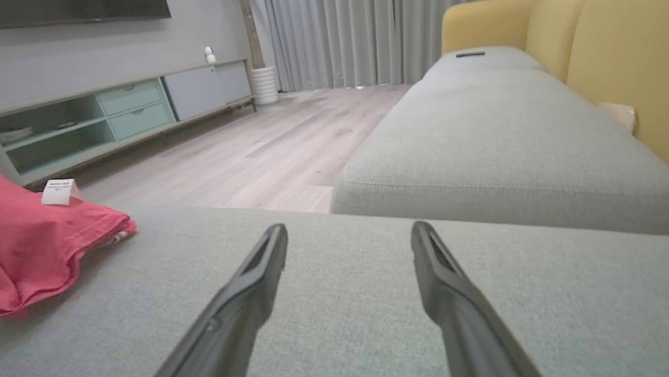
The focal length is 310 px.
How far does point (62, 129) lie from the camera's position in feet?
5.618

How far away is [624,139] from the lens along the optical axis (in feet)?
1.677

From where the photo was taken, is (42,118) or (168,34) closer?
(42,118)

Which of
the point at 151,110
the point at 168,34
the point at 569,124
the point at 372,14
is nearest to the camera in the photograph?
the point at 569,124

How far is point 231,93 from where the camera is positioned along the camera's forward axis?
2796mm

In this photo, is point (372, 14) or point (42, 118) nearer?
point (42, 118)

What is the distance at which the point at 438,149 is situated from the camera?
0.558m

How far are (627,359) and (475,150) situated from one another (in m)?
0.412

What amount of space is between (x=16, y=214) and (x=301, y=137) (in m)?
1.844

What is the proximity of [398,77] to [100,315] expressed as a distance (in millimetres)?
3690

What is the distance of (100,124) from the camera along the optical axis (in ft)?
6.219

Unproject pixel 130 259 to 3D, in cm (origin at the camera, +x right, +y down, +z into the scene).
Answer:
(-22.6, 7.8, 34.1)

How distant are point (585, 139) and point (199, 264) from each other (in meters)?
0.626

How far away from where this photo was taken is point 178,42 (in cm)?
273.9

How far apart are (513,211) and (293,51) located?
391.2cm

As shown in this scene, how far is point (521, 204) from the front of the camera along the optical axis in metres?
0.445

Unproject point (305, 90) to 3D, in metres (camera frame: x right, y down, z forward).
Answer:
(-0.370, -1.232, 4.008)

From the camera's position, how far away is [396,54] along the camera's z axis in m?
3.468

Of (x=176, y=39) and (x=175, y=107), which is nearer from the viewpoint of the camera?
(x=175, y=107)

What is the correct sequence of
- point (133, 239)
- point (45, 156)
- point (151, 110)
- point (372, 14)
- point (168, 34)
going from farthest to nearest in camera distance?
point (372, 14) > point (168, 34) > point (151, 110) > point (45, 156) > point (133, 239)

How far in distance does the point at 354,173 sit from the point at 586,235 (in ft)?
1.201

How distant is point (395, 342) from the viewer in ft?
0.631

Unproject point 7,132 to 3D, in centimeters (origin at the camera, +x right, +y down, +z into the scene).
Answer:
(-163.2, -28.3, 153.5)
